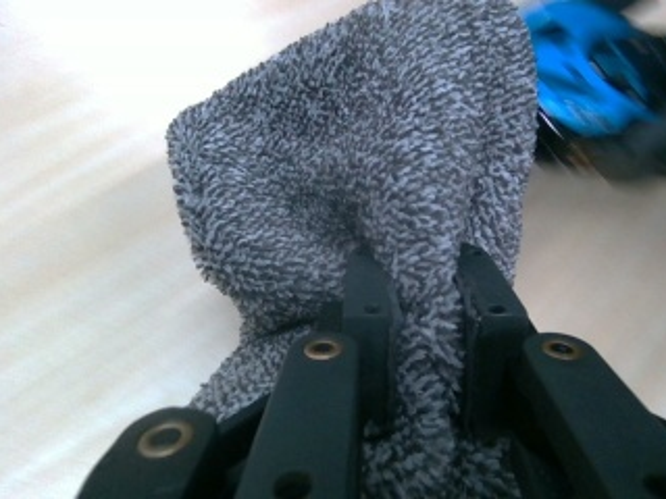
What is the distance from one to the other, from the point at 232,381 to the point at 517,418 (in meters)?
0.060

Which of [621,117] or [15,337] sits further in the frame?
[15,337]

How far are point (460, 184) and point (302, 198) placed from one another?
1.37 inches

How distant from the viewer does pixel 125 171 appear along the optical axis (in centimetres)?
21.0

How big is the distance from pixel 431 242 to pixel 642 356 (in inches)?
6.69

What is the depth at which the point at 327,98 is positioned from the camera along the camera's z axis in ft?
0.338

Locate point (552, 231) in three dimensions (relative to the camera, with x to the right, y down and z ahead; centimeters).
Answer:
(10.7, -0.9, 21.2)

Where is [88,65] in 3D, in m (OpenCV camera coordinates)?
(-0.121, -0.092, 0.235)

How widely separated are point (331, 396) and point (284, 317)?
0.139ft

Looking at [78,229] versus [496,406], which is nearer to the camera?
[496,406]

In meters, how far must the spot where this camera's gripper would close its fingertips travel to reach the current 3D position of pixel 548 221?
0.136

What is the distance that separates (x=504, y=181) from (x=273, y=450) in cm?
6.9

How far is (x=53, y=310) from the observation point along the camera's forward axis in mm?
181

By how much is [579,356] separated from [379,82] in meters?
0.065

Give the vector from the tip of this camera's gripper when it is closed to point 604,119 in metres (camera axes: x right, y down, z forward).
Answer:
(0.069, -0.050, 0.028)

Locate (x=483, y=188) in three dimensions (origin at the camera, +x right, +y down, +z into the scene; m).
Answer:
(0.031, -0.013, 0.091)

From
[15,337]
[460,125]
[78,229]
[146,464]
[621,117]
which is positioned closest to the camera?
[146,464]

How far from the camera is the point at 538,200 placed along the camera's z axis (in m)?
0.219

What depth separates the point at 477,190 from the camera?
0.091 meters

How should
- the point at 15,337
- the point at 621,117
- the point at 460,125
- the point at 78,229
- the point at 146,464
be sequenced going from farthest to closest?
1. the point at 78,229
2. the point at 15,337
3. the point at 621,117
4. the point at 460,125
5. the point at 146,464

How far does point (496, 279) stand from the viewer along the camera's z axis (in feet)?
0.254

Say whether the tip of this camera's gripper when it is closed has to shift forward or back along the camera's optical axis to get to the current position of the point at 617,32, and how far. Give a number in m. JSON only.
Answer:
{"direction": "forward", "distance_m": 0.036}

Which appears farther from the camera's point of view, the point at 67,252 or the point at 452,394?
the point at 67,252

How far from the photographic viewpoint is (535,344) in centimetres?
6.8

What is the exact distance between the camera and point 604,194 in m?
0.225

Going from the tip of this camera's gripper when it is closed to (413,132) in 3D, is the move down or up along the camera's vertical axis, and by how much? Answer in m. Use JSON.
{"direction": "up", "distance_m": 0.030}

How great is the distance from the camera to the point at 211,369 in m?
0.175
